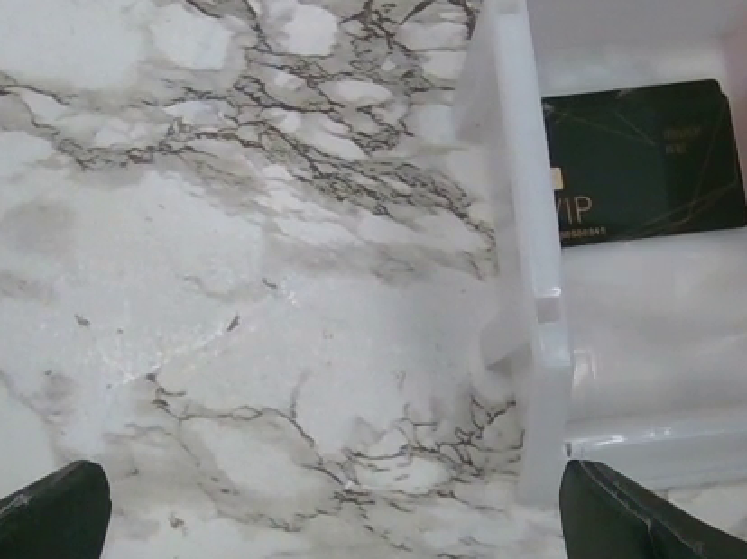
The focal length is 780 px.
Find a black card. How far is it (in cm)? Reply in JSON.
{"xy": [646, 159], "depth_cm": 29.6}
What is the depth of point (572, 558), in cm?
14.5
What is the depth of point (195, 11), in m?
0.298
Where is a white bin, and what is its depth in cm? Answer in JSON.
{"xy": [544, 354], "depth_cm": 21.1}
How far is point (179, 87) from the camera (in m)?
0.296
